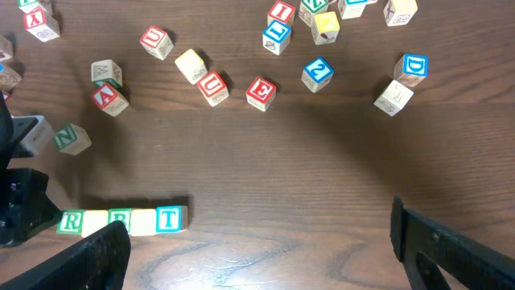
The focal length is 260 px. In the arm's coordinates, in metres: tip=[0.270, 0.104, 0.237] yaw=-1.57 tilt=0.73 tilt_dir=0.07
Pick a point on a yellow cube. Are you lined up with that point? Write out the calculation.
Yellow cube: pixel (95, 217)
Spot straight below the gripper: (267, 228)
Gap right in the image ≈ -0.206 m
Gap up in the image ≈ 0.010 m
Image right, in the arm's axes = (cos(yaw), sin(yaw)) = (cos(-1.57), sin(-1.57)) = (0.001, -1.000)
Image up, in the arm's axes = (-sin(yaw), cos(yaw)) = (1.000, 0.001)
Move = gap right * image right + gap up * image up = -0.206 * (0.001, -1.000) + 0.010 * (1.000, 0.001) = (0.010, 0.206) m
Target = tip + move = (0.270, 0.104) + (0.010, 0.206) = (0.280, 0.310) m
Distance to move = sqrt(0.010^2 + 0.206^2) = 0.206 m
Lined up (within 0.02 m)? 0.206 >= 0.02, so no
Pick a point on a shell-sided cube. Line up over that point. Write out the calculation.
Shell-sided cube: pixel (111, 101)
Spot straight below the gripper: (267, 228)
Gap right in the image ≈ -0.207 m
Gap up in the image ≈ 0.159 m
Image right, in the arm's axes = (cos(yaw), sin(yaw)) = (cos(-1.57), sin(-1.57)) = (0.001, -1.000)
Image up, in the arm's axes = (-sin(yaw), cos(yaw)) = (1.000, 0.001)
Move = gap right * image right + gap up * image up = -0.207 * (0.001, -1.000) + 0.159 * (1.000, 0.001) = (0.159, 0.207) m
Target = tip + move = (0.270, 0.104) + (0.159, 0.207) = (0.429, 0.311) m
Distance to move = sqrt(0.159^2 + 0.207^2) = 0.261 m
Lined up before the move (within 0.02 m)? 0.261 >= 0.02, so no
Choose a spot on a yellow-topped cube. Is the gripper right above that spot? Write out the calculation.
Yellow-topped cube: pixel (324, 29)
Spot straight below the gripper: (267, 228)
Gap right in the image ≈ 0.081 m
Gap up in the image ≈ 0.265 m
Image right, in the arm's axes = (cos(yaw), sin(yaw)) = (cos(-1.57), sin(-1.57)) = (0.001, -1.000)
Image up, in the arm's axes = (-sin(yaw), cos(yaw)) = (1.000, 0.001)
Move = gap right * image right + gap up * image up = 0.081 * (0.001, -1.000) + 0.265 * (1.000, 0.001) = (0.265, -0.081) m
Target = tip + move = (0.270, 0.104) + (0.265, -0.081) = (0.535, 0.023) m
Distance to move = sqrt(0.265^2 + (-0.081)^2) = 0.277 m
Lined up (within 0.02 m)? 0.277 >= 0.02, so no
